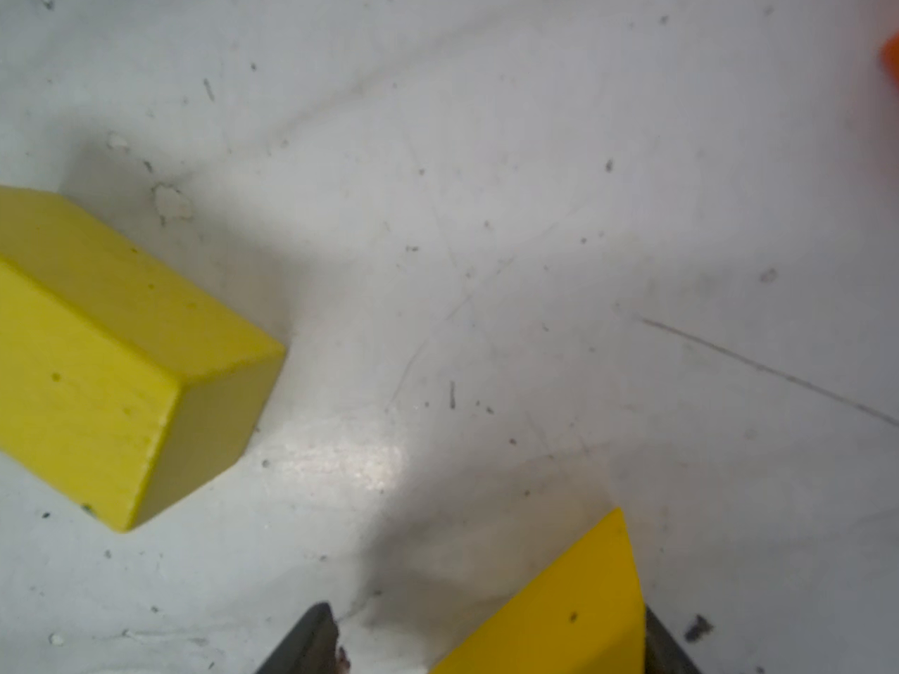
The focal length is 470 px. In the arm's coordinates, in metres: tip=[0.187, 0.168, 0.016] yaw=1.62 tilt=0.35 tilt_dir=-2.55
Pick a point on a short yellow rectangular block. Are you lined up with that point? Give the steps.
Short yellow rectangular block: at (114, 378)
Where the gripper would land: (485, 606)
Gap right in the picture: about -0.053 m
Gap up in the picture: about 0.051 m
Picture right, in the arm's axes = (cos(yaw), sin(yaw)) = (cos(1.62), sin(1.62)) = (-0.049, 0.999)
Picture up, in the arm's axes = (-sin(yaw), cos(yaw)) = (-0.999, -0.049)
Move = gap right * picture right + gap up * picture up = -0.053 * (-0.049, 0.999) + 0.051 * (-0.999, -0.049) = (-0.048, -0.055) m
Target = tip + move = (0.187, 0.168) + (-0.048, -0.055) = (0.139, 0.113) m
Length of the move = sqrt((-0.048)^2 + (-0.055)^2) = 0.073 m
Lined up (within 0.02 m)? 0.073 >= 0.02, so no
